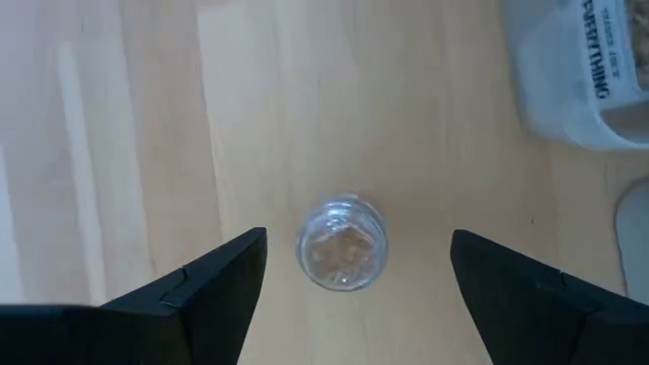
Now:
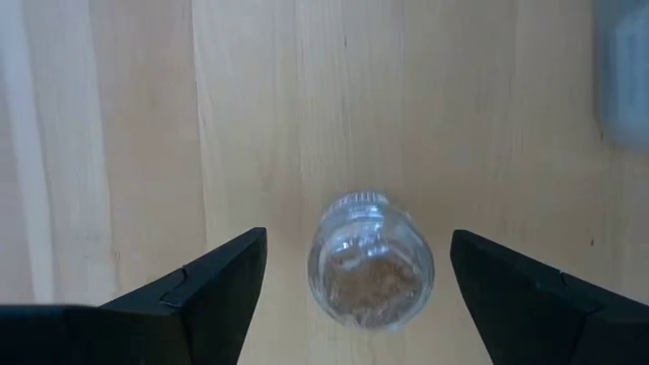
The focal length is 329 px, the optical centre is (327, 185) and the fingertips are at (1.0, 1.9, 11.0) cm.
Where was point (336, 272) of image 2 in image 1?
[313, 246]
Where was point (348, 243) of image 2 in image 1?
[321, 225]
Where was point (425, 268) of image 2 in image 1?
[379, 239]
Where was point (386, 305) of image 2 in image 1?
[352, 267]
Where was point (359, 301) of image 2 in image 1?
[332, 266]
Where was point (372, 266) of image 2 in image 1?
[338, 239]
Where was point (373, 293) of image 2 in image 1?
[341, 259]
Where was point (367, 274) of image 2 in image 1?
[335, 245]
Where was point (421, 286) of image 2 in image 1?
[376, 252]
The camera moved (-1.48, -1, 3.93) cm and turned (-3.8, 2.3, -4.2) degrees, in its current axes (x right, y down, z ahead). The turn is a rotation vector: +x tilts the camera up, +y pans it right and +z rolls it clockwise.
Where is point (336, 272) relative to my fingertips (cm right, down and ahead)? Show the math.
Match in image 1: (313, 246)
Lens distortion: small
With the camera's turn undone = (313, 246) rotated by (3.8, -2.3, 4.2) degrees = (296, 222)
Parallax in y = 222 - 272 = -50 px
Pixels from centre = 222 - 185 = 37 px
Depth = (focal length · move down - pixels from centre · move ahead) / parallax = (329 · (-1) - 37 · 3.93) / (-50) = (-329 - 145.41) / (-50) = -474.41 / (-50) = 9.5 cm
Right of the camera = (x - centre x) · depth / focal length = (336 - 327) · 9.5 / 329 = 0.3 cm
Down from the camera = (y - centre y) · depth / focal length = (272 - 185) · 9.5 / 329 = 2.5 cm
Offset = (right, down, depth) - fingertips = (0.3, 2.5, 9.5) - (1.0, 1.9, 11.0) = (-0.7, 0.6, -1.5) cm
Between the fingers? yes
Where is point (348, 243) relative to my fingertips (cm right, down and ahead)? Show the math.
Match in image 1: (321, 225)
Lens distortion: small
With the camera's turn undone = (321, 225) rotated by (3.8, -2.3, 4.2) degrees = (306, 202)
Parallax in x = 306 - 348 = -42 px
Pixels from centre = 306 - 327 = -21 px
Depth = (focal length · move right - pixels from centre · move ahead) / parallax = (329 · (-1.48) - (-21) · 3.93) / (-42) = (-486.92 - (-82.53)) / (-42) = -404.39 / (-42) = 9.6 cm
Right of the camera = (x - centre x) · depth / focal length = (348 - 327) · 9.6 / 329 = 0.6 cm
Down from the camera = (y - centre y) · depth / focal length = (243 - 185) · 9.6 / 329 = 1.7 cm
Offset = (right, down, depth) - fingertips = (0.6, 1.7, 9.6) - (1.0, 1.9, 11.0) = (-0.4, -0.2, -1.4) cm
Between the fingers? yes
